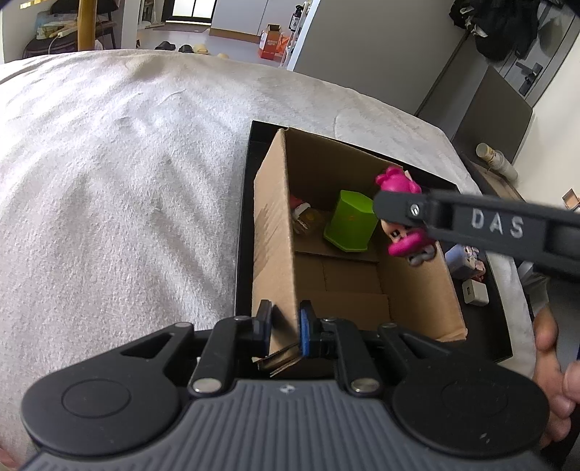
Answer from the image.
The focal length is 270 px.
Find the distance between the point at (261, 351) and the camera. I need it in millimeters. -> around 100 mm
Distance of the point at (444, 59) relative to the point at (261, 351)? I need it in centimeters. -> around 192.1 cm
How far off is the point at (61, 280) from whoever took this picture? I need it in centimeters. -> around 19.3 cm
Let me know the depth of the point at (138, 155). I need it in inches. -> around 11.9 in
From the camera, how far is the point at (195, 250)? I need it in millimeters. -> around 255 mm
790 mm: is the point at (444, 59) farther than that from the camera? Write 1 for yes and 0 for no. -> 1
